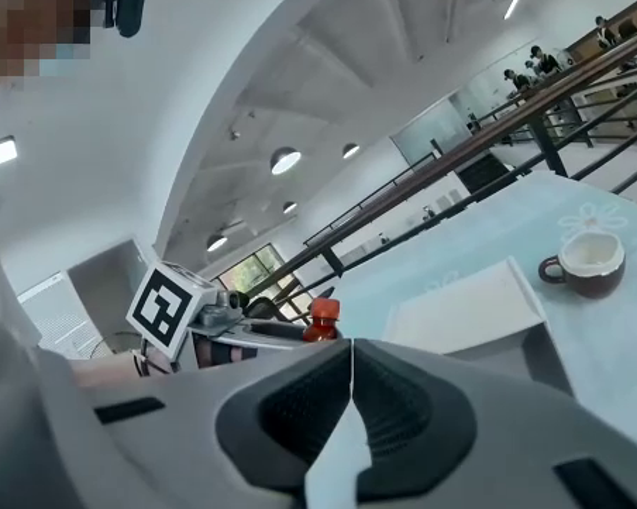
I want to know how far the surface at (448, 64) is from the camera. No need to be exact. approximately 3.54 meters
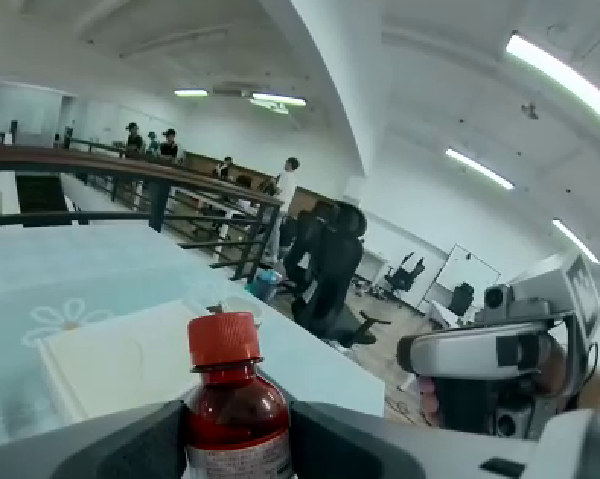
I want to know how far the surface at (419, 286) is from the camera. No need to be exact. approximately 5.06 meters
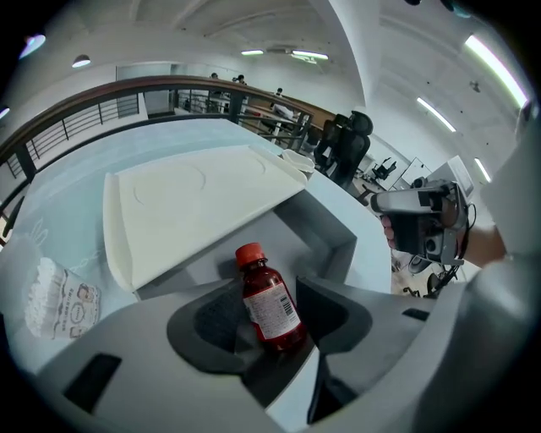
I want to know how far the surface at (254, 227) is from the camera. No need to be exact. approximately 0.20 meters
